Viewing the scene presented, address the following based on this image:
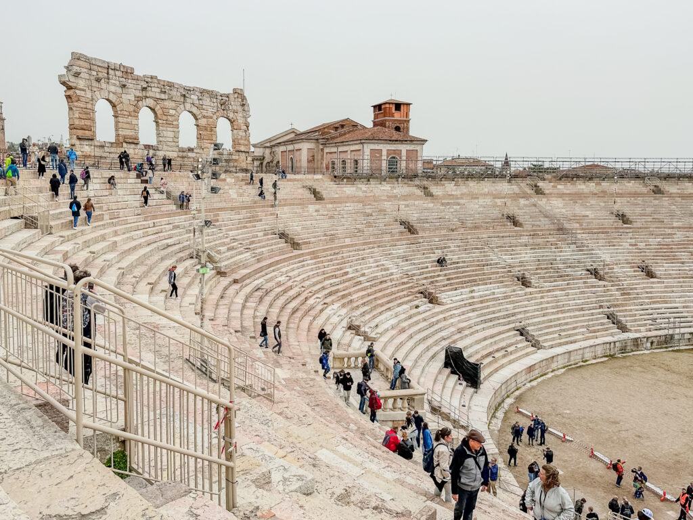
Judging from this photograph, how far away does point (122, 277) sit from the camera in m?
13.1

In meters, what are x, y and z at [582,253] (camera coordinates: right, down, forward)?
(13.24, -0.36, 29.41)

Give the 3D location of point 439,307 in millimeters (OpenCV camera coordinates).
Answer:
(3958, 2001, 22281)

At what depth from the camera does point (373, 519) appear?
5297mm

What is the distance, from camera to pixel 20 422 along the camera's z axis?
3.98 meters

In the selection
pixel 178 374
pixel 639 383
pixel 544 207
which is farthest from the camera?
pixel 544 207

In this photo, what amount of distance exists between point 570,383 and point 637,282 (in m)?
10.8

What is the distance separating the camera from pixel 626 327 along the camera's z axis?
24.3m

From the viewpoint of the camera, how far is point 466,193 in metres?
35.6

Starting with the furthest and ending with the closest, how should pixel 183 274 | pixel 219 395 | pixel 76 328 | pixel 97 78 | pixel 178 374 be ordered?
pixel 97 78 → pixel 183 274 → pixel 178 374 → pixel 219 395 → pixel 76 328

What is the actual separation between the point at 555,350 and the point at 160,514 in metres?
21.1

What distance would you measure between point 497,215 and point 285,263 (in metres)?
16.9

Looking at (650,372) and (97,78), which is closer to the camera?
(650,372)

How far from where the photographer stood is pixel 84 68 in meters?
25.4

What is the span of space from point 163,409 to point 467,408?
12.7 metres

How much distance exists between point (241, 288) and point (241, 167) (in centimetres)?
1632

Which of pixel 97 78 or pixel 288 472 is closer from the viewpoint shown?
pixel 288 472

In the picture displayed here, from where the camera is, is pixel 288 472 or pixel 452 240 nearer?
pixel 288 472

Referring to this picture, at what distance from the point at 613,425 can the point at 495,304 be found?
807cm

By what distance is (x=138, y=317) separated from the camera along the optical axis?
9578 millimetres

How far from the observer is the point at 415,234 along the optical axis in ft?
93.6

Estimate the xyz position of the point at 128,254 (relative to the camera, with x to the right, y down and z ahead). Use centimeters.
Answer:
(-632, -17, 1521)

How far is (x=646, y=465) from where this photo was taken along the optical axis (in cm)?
1440
